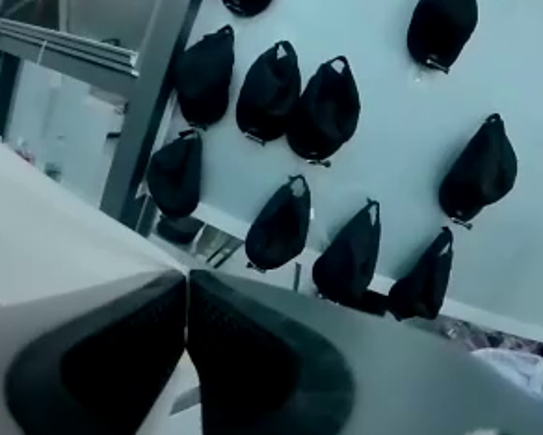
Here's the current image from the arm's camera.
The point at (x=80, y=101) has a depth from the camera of 85.1 centimeters.
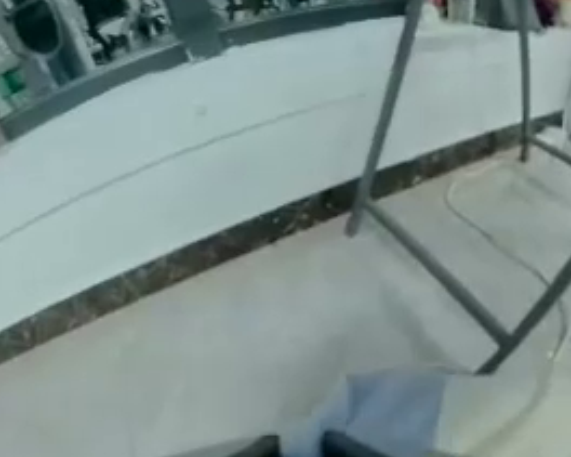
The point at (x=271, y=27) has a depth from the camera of 79.1 centimeters.
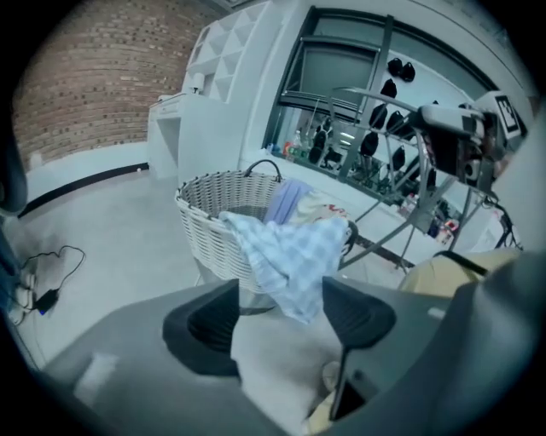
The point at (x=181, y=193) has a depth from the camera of 21.3 centimeters.
